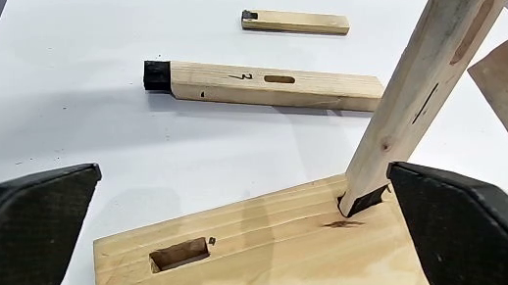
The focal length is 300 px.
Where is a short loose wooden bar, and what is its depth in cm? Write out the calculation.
Location: (295, 22)
Opposite edges: (241, 19), (349, 25)
Size in the image = sqrt((349 - 241)**2 + (25 - 19)**2) = 108 px
Real size ~ 13.5 cm
Distance from the camera = focal length * real size / size in the image = 300 * 13.5 / 108 = 37.5 cm
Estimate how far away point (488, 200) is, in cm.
6.2
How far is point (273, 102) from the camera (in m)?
0.30
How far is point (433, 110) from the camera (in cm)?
17.1
